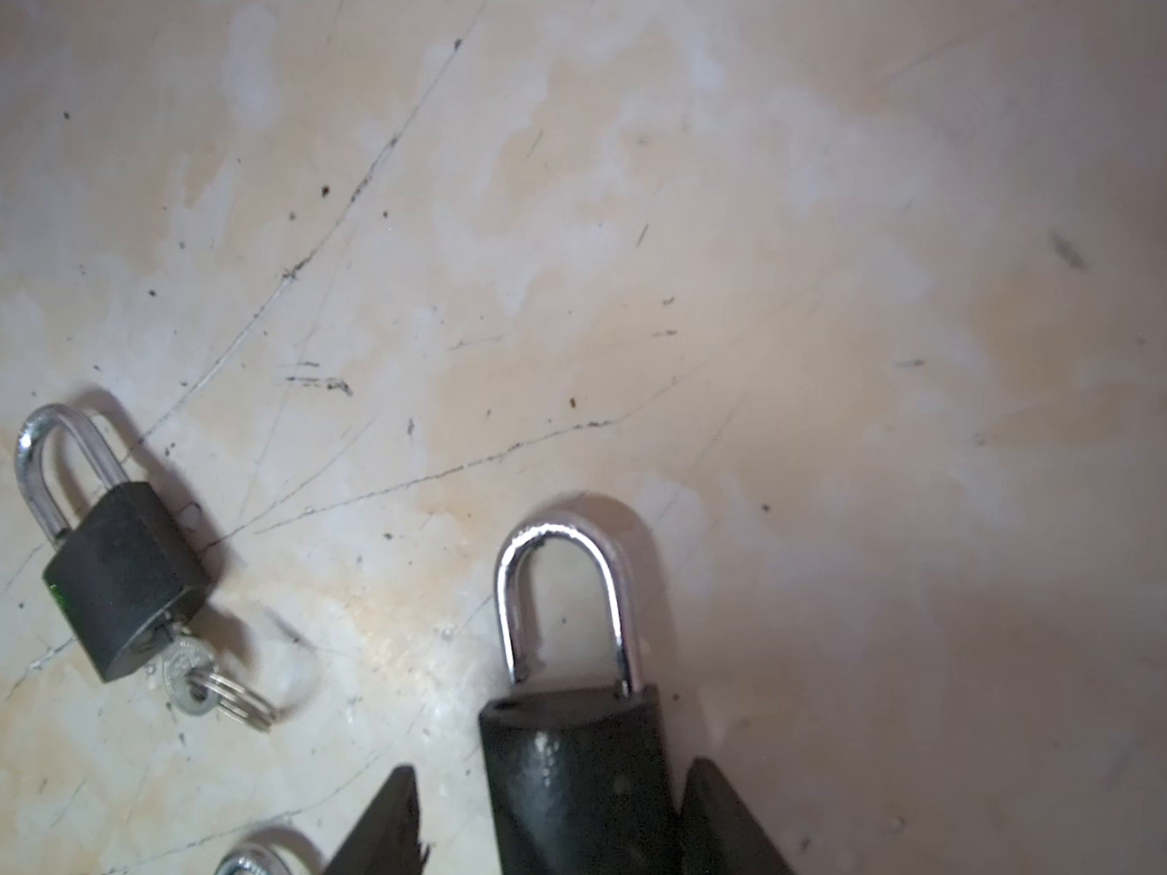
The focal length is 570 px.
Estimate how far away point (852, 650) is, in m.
0.09
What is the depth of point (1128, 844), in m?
0.08
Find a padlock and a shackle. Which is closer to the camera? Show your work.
Padlock: pixel (583, 810), depth ≈ 9.1 cm
Shackle: pixel (54, 415), depth ≈ 13.1 cm
Depths: 9.1 < 13.1
Closer: padlock
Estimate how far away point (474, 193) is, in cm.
11.0
